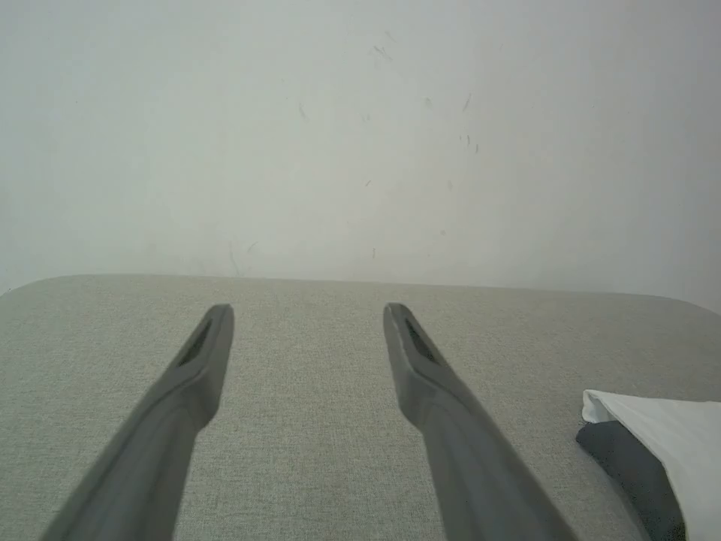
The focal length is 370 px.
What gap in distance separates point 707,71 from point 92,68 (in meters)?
1.011

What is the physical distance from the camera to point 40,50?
0.481 m

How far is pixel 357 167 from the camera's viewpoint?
63.3 cm

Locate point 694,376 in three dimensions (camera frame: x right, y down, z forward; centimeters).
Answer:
(34.7, 11.0, 41.0)

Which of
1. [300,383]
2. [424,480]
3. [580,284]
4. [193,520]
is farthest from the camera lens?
[580,284]

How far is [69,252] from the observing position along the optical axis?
619mm

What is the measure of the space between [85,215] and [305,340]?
1.663 feet

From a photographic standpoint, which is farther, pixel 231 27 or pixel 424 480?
pixel 231 27

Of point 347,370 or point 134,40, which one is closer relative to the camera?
point 347,370

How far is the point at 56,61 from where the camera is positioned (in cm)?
49.1

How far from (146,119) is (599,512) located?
0.701 m

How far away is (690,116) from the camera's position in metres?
0.684

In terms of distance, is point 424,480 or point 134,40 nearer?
point 424,480

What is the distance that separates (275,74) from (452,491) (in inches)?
24.02

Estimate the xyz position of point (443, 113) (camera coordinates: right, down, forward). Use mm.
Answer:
(135, -257, 616)

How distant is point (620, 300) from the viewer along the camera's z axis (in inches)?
23.55

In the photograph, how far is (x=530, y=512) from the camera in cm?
5.4

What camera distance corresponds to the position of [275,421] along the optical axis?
0.918 feet

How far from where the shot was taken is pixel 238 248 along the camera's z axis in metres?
0.664

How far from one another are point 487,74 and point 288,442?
0.605m

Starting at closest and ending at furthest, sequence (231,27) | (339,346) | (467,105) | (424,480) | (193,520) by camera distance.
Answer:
1. (193,520)
2. (424,480)
3. (339,346)
4. (231,27)
5. (467,105)

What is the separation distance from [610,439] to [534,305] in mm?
258

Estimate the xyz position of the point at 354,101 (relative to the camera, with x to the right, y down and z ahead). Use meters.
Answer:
(-0.011, -0.270, 0.586)
